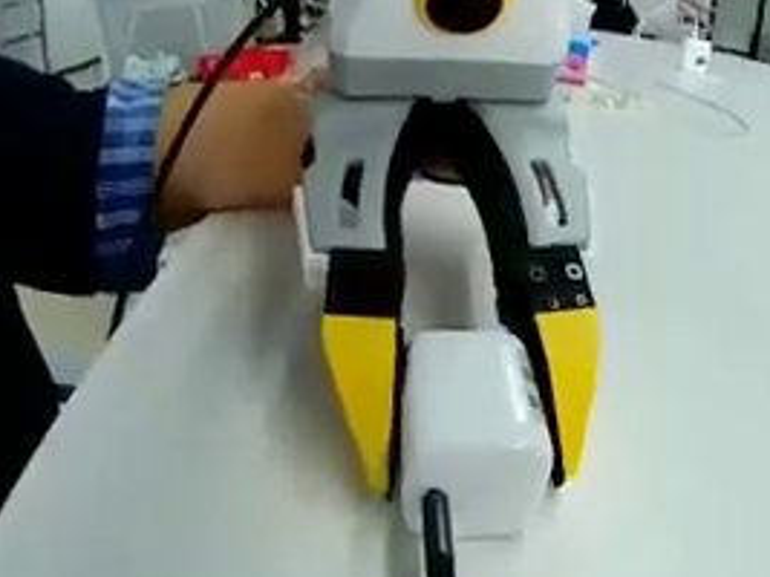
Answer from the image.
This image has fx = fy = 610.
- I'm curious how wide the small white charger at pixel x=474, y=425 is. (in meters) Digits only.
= 0.036
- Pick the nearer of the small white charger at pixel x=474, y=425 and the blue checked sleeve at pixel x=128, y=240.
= small white charger
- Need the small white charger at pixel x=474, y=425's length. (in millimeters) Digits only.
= 56
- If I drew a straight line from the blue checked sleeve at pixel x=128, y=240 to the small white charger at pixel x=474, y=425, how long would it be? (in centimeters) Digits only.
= 26.2
